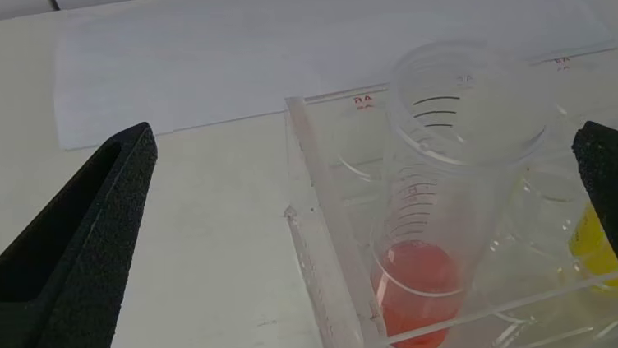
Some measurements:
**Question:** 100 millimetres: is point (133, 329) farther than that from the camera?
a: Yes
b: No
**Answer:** a

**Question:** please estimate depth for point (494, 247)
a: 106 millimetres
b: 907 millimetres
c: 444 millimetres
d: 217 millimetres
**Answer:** d

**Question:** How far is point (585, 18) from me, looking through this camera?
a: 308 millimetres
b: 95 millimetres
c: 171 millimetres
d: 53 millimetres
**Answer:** a

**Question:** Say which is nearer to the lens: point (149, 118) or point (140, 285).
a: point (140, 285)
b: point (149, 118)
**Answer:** a

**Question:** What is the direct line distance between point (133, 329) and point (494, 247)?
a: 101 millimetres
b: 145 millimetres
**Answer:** b

